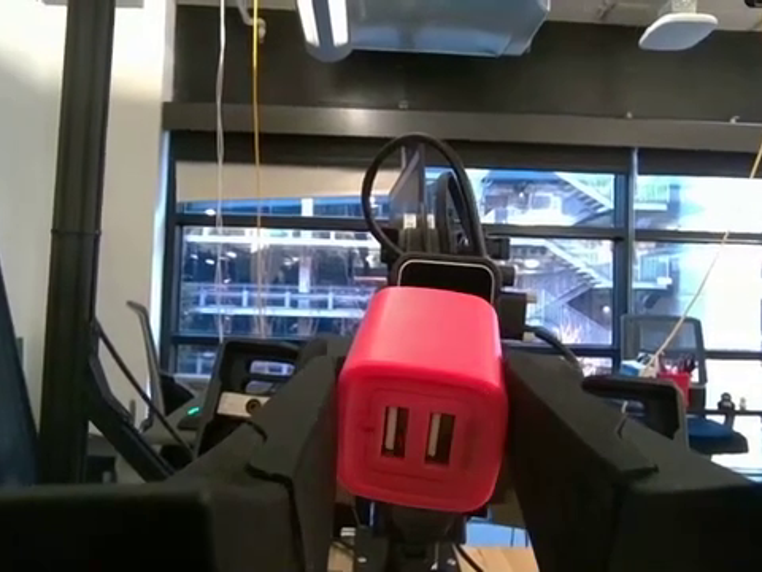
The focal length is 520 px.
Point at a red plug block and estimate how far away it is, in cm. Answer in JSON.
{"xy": [423, 404], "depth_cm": 8.6}
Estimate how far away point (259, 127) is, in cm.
337.0
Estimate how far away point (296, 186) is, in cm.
340.2
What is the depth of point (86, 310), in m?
0.52
